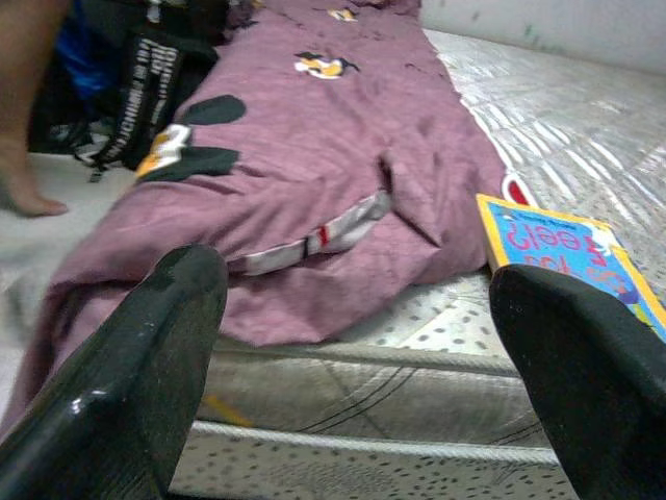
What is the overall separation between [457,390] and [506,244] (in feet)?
0.510

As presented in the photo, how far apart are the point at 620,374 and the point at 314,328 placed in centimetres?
23.3

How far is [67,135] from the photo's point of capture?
3.692 ft

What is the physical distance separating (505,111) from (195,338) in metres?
0.853

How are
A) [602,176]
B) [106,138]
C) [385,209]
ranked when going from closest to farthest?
1. [385,209]
2. [602,176]
3. [106,138]

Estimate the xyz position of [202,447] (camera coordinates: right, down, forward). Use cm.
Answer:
(-9.5, 14.3, 30.3)

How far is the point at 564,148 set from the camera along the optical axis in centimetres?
70.1

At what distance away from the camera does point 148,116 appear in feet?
3.440

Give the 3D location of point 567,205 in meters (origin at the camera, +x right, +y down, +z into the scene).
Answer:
(0.298, -0.055, 0.537)

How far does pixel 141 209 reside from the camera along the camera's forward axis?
33.5 cm

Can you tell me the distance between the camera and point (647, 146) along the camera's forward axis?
79.6 cm

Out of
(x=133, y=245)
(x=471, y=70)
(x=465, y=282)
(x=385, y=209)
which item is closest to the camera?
(x=133, y=245)

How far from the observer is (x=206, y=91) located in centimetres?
59.5

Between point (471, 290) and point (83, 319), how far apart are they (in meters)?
0.296

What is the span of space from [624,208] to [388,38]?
26.74 inches

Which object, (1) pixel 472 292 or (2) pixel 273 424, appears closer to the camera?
(2) pixel 273 424

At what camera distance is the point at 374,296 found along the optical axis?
284 mm

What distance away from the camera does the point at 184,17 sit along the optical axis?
103.7 cm

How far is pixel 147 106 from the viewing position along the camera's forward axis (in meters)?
1.037

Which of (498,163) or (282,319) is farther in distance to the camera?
(498,163)

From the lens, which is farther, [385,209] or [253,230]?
[385,209]

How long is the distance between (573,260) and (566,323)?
37.5cm

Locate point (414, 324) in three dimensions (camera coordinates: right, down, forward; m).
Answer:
(0.061, 0.057, 0.320)
